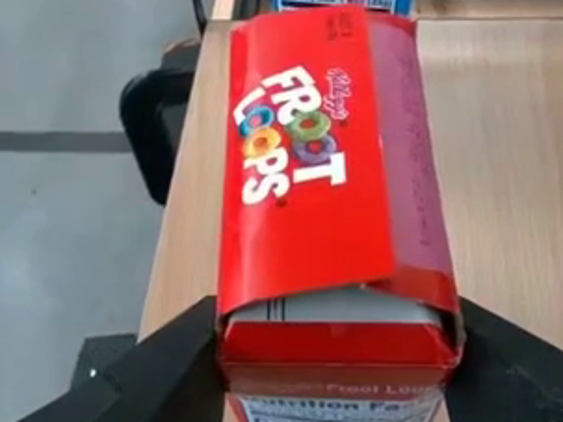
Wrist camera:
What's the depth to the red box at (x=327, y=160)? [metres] 0.10 metres
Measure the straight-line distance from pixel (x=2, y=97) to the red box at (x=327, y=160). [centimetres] 189 centimetres
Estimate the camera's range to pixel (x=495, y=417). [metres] 0.08 metres
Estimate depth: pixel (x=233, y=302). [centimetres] 9 centimetres
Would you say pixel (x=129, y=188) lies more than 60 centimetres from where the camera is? Yes
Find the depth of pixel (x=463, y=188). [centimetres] 24 centimetres
